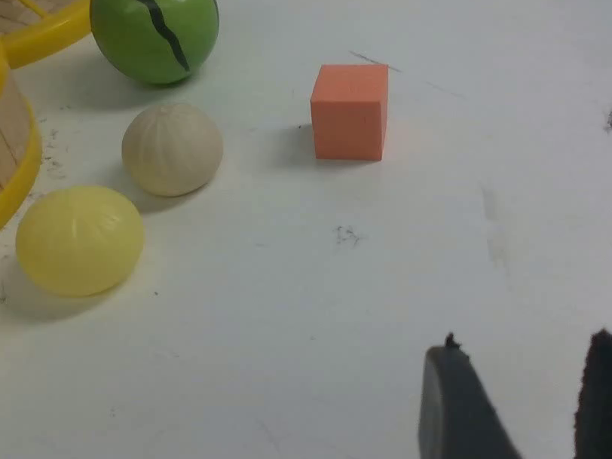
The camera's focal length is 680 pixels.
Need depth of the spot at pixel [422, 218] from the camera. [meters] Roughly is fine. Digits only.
0.31
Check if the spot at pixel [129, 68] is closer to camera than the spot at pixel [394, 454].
No.
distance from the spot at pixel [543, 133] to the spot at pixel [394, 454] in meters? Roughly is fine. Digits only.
0.19
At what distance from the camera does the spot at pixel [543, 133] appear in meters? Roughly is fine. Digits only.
0.34
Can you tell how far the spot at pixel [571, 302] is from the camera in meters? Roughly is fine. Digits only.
0.27
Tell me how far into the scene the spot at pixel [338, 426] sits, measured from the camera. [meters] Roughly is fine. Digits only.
0.24
